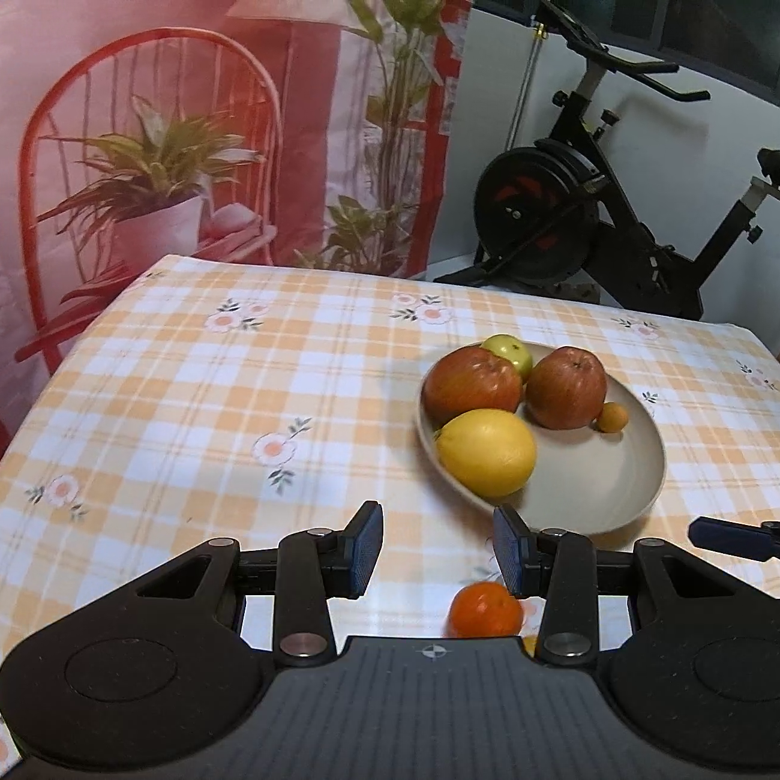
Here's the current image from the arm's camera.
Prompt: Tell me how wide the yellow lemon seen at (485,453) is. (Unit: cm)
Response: Best guess: 5.5 centimeters.

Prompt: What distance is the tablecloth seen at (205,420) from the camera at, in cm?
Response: 30.8 centimeters, roughly.

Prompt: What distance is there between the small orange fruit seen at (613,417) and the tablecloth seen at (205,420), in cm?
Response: Looks like 31.9 centimeters.

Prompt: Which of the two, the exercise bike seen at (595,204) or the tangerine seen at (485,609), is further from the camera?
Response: It would be the exercise bike.

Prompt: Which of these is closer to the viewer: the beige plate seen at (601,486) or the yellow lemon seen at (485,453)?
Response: The closer one is the yellow lemon.

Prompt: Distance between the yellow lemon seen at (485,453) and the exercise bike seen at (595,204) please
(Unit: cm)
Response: It's about 122.1 centimeters.

